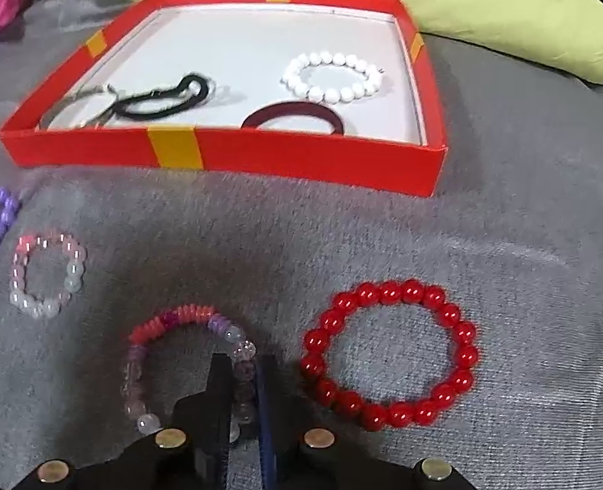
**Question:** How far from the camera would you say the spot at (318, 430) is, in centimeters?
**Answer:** 8.1 centimeters

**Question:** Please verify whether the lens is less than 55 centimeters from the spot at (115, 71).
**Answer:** yes

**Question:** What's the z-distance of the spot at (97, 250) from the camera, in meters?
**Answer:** 0.157 meters

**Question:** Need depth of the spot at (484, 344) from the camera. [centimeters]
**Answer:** 13.7 centimeters

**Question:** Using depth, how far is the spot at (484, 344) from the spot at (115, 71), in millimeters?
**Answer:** 319 millimeters

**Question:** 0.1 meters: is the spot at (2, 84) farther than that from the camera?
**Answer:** yes

